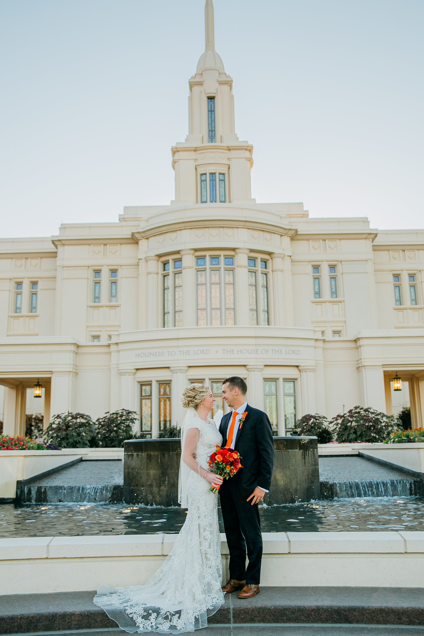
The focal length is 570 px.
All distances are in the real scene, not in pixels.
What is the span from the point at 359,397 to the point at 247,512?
21.0 metres

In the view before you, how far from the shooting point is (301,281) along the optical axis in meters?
30.6

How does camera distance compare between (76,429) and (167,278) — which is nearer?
(76,429)

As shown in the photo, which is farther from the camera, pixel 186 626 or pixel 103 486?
pixel 103 486

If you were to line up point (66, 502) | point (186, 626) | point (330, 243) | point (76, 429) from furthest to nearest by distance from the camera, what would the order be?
point (330, 243), point (76, 429), point (66, 502), point (186, 626)

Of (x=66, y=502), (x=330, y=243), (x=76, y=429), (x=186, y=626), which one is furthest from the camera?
(x=330, y=243)

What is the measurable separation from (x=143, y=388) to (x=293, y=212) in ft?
47.8

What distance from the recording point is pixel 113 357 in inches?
984

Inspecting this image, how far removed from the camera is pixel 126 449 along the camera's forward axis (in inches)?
447

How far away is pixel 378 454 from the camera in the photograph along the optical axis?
56.2ft

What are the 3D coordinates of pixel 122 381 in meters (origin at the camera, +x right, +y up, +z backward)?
(-3.74, -2.64, -23.90)

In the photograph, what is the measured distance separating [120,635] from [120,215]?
2885 centimetres

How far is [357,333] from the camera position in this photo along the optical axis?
25.7 m

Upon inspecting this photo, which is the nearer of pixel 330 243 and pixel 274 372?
pixel 274 372

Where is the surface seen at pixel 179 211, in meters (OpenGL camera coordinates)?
(-1.52, 5.01, -26.86)

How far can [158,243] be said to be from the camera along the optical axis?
28.0 meters

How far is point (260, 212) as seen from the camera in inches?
1084

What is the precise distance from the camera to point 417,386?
1197 inches

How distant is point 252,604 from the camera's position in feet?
16.4

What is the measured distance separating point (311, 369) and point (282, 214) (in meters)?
9.23

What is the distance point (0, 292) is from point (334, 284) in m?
18.6

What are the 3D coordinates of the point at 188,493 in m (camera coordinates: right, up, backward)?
(-0.22, -1.66, -5.45)

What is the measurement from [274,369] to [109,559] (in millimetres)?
18524
